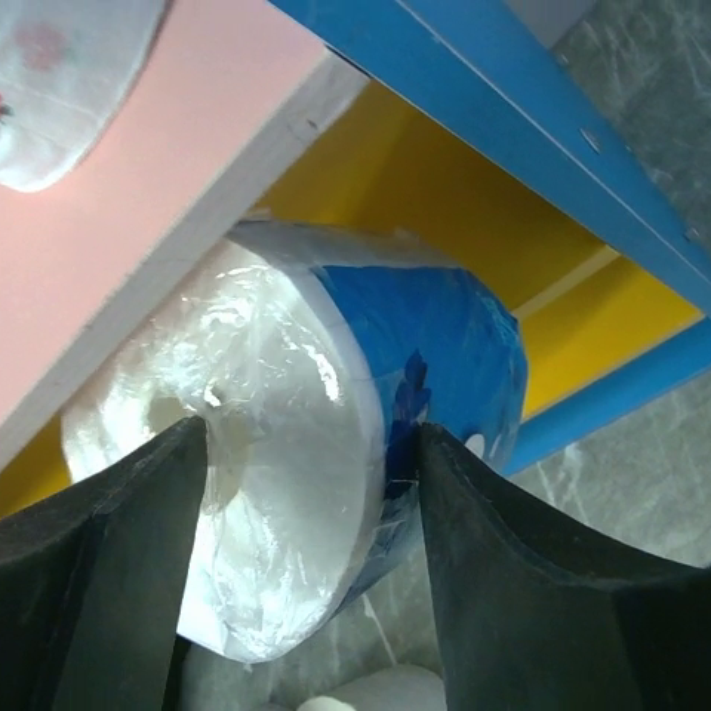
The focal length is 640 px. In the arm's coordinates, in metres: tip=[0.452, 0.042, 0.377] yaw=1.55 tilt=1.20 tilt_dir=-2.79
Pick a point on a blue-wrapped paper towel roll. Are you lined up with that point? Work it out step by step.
Blue-wrapped paper towel roll: pixel (328, 339)
Spot straight below the gripper: (308, 433)
Gap right in the image ≈ 0.021 m
Gap up in the image ≈ 0.016 m
Image right, in the arm's axes = (cos(yaw), sin(yaw)) = (cos(1.55), sin(1.55)) = (0.021, 1.000)
Image up, in the arm's axes = (-sin(yaw), cos(yaw)) = (-1.000, 0.021)
Move = gap right × image right + gap up × image up = 0.021 × (0.021, 1.000) + 0.016 × (-1.000, 0.021) = (-0.016, 0.021) m
New position = tip + move = (0.452, 0.042) + (-0.016, 0.021) = (0.436, 0.063) m
Distance to move = √((-0.016)² + 0.021²) = 0.026 m
Lined up (within 0.02 m)? 0.026 ≥ 0.02, so no
